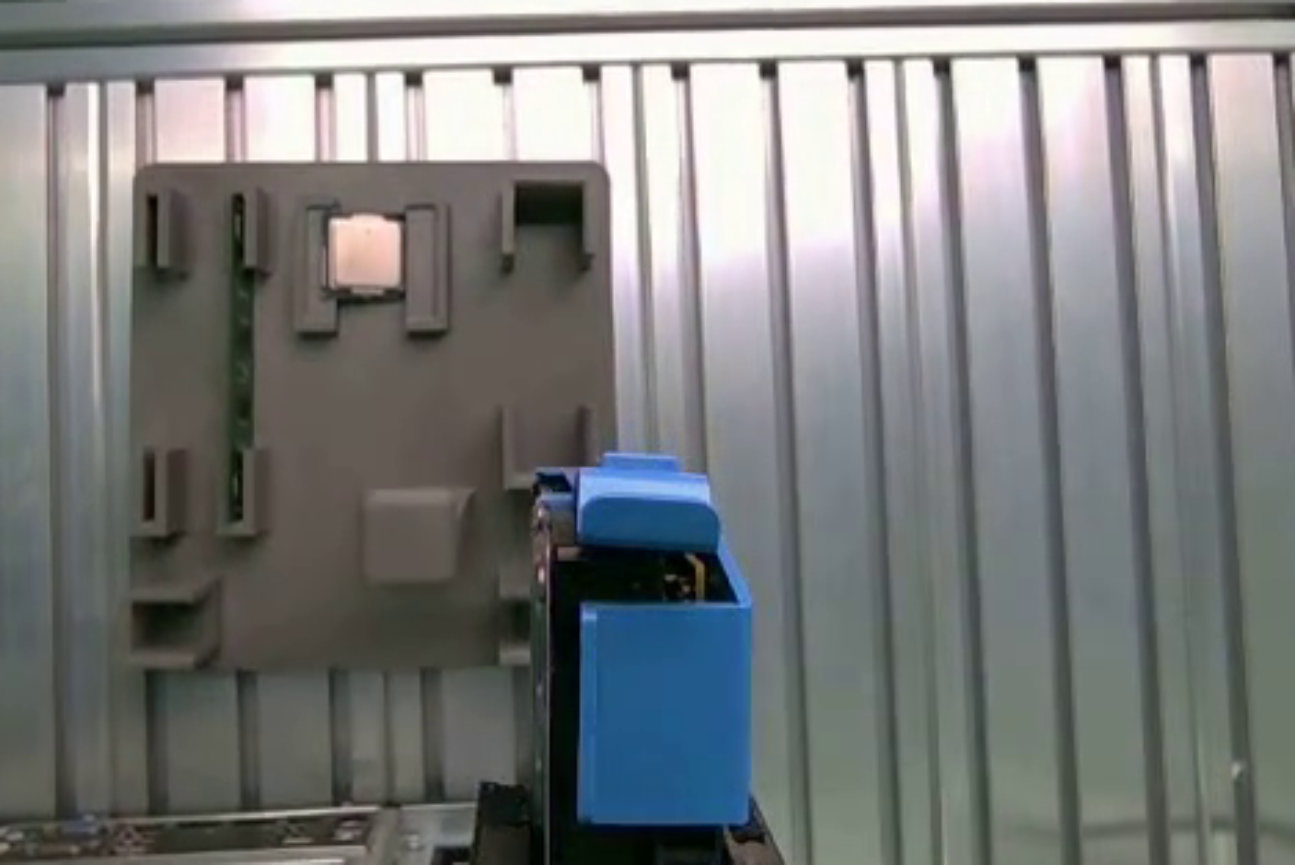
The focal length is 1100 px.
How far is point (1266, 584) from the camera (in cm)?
48.4
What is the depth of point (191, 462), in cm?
46.1
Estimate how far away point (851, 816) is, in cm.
47.4
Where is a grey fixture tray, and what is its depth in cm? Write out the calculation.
Position in the image: (371, 341)
Edge pixels: (372, 167), (372, 667)
Size in the image = 667 − 167 = 500 px
Actual size ≈ 21.3 cm
Distance from the camera = focal length × actual size / size in the image = 1100 × 21.3 / 500 = 46.9 cm
